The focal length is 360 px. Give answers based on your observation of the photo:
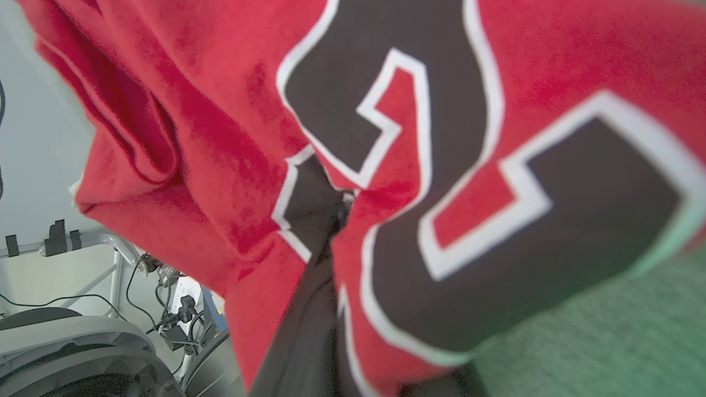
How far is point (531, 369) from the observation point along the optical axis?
0.083 m

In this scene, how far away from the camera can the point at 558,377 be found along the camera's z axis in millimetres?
80

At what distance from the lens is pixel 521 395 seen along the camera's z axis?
8.7 centimetres

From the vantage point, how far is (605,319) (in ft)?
0.229

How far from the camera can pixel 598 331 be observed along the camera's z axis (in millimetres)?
71

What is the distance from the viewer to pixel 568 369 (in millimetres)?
78

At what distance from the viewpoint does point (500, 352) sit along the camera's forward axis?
87 millimetres

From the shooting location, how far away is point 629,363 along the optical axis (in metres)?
0.069

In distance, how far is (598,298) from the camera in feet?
0.227
